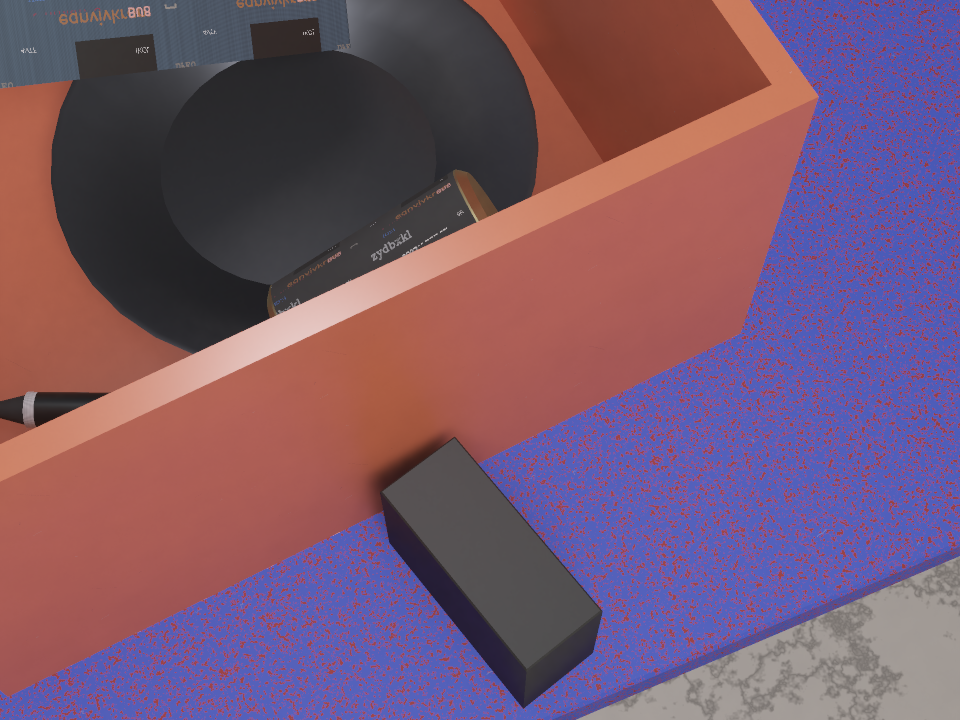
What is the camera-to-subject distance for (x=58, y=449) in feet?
1.915

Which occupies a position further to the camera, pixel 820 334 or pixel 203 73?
pixel 203 73

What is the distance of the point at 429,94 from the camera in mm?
891

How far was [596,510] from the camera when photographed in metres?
0.804

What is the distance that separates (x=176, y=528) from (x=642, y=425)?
248mm

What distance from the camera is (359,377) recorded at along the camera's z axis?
25.78 inches

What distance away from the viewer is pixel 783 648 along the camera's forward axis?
5.209 feet

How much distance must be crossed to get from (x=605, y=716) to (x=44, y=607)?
0.946m

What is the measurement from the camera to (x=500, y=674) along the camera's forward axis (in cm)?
75.9

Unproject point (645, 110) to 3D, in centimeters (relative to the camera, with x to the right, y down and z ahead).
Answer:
(7.9, -11.9, 78.6)

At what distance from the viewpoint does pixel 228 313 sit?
83.2 cm

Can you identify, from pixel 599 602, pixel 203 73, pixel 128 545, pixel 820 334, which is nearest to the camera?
pixel 128 545

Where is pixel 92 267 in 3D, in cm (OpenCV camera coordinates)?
(-19.6, -4.7, 83.4)

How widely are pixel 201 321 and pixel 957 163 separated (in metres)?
0.409

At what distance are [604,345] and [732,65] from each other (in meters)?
0.152

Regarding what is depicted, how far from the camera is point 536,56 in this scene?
0.906 metres

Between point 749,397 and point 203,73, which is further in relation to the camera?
point 203,73
